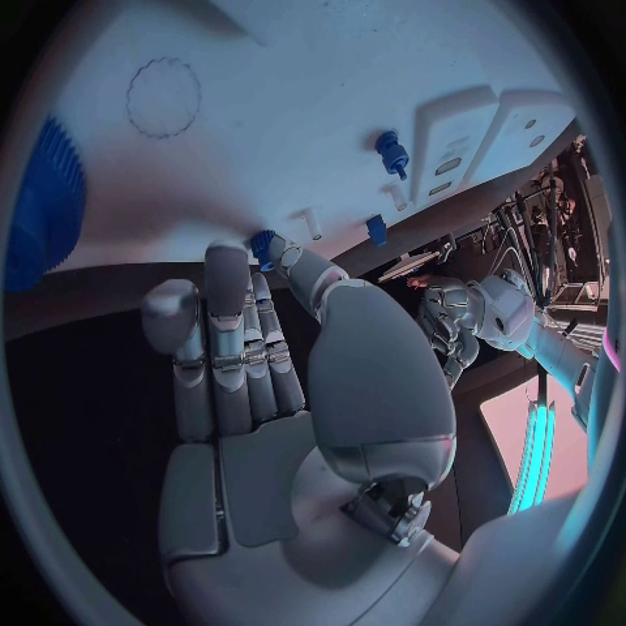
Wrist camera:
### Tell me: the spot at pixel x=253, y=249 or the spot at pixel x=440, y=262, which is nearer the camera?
The spot at pixel x=253, y=249.

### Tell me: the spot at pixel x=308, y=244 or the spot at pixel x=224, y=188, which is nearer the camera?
The spot at pixel x=224, y=188.

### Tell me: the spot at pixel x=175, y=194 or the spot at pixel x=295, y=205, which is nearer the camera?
The spot at pixel x=175, y=194.

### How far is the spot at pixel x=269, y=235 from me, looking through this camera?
Approx. 0.122 metres.

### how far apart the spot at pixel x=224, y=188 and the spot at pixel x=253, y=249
Approx. 0.056 metres.

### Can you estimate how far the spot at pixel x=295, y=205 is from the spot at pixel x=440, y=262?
Approx. 1.640 metres.

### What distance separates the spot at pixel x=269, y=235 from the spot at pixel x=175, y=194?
Approx. 0.071 metres.

